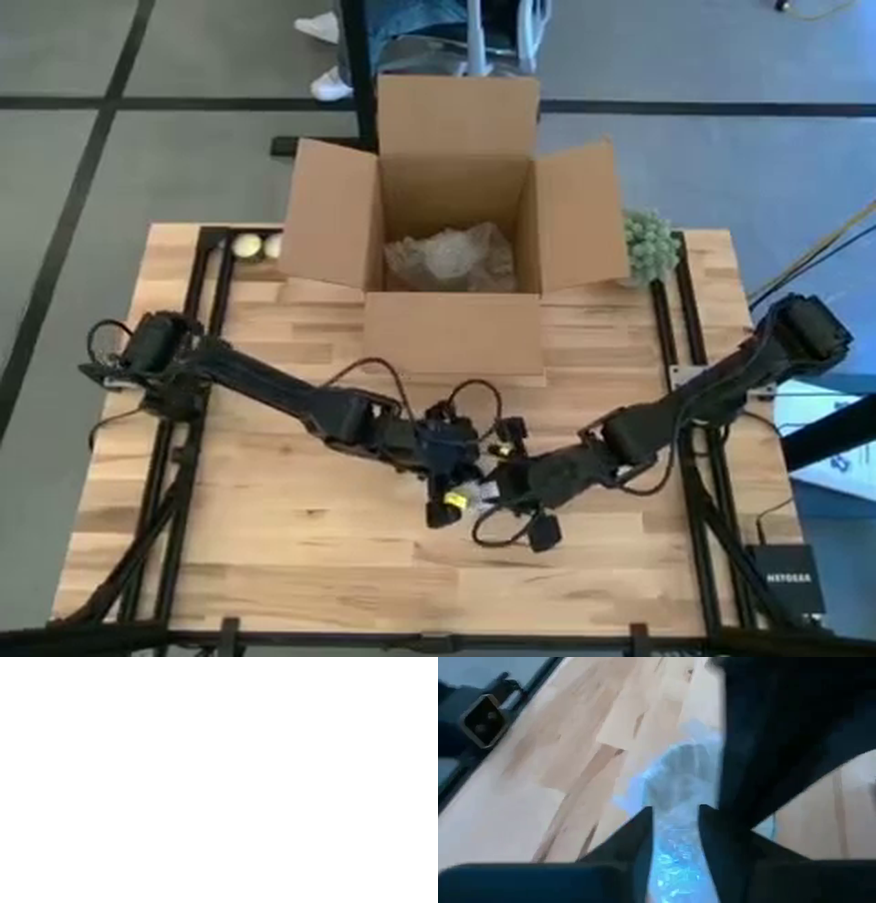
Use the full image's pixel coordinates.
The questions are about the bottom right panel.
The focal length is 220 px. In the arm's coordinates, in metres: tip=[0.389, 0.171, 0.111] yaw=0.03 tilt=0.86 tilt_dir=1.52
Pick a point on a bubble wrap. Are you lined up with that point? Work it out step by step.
Bubble wrap: pixel (674, 787)
Going straight down, the gripper lands at: (656, 856)
Error right in the picture ≈ 0.020 m
Error up in the picture ≈ 0.076 m
Picture right, in the arm's axes = (cos(yaw), sin(yaw)) = (cos(0.03), sin(0.03)) = (1.000, 0.030)
Picture up, in the arm's axes = (-sin(yaw), cos(yaw)) = (-0.030, 1.000)
Move = error right × picture right + error up × picture up = 0.020 × (1.000, 0.030) + 0.076 × (-0.030, 1.000) = (0.018, 0.077) m
Goal = tip + move = (0.389, 0.171) + (0.018, 0.077) = (0.407, 0.248) m
Distance to move = √(0.018² + 0.077²) = 0.079 m
Lined up (within 0.02 m)? 0.079 ≥ 0.02, so no
